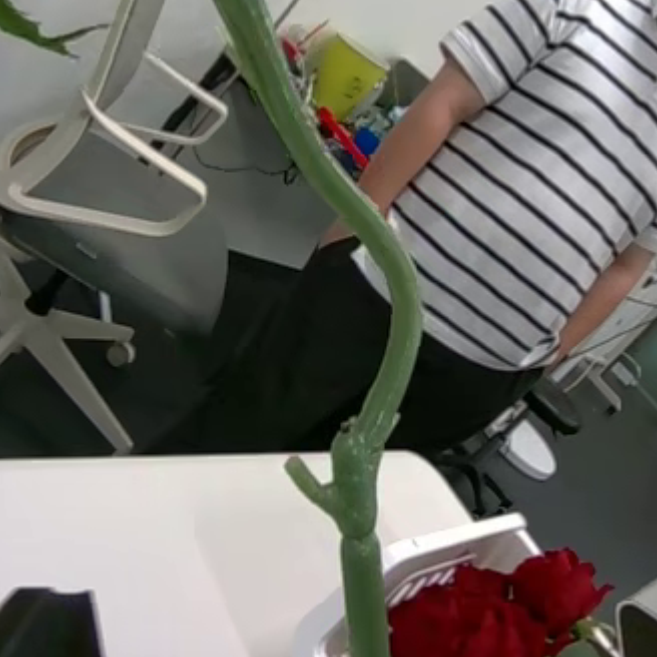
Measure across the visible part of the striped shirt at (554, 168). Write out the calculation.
Actual span ≈ 41.6 cm
Edges: (447, 40), (621, 249)
Span in the image = sqrt((621 - 447)^2 + (249 - 40)^2) = 272 px
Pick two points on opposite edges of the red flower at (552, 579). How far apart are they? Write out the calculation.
Actual span ≈ 6.0 cm
Edges: (533, 559), (584, 615)
Span in the image = sqrt((584 - 533)^2 + (615 - 559)^2) = 76 px
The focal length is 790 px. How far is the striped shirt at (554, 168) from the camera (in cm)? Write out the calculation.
Distance from the camera = focal length * actual span / span in the image = 790 * 41.6 / 272 = 120.8 cm
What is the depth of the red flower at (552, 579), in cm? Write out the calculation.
Distance from the camera = focal length * actual span / span in the image = 790 * 6.0 / 76 = 62.4 cm
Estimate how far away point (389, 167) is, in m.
1.19
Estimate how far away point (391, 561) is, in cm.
57.4
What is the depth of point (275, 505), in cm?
72.1
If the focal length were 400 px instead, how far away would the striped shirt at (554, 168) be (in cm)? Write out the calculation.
Distance from the camera = focal length * actual span / span in the image = 400 * 41.6 / 272 = 61.2 cm
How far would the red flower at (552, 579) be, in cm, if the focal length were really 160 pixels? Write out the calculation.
Distance from the camera = focal length * actual span / span in the image = 160 * 6.0 / 76 = 12.6 cm
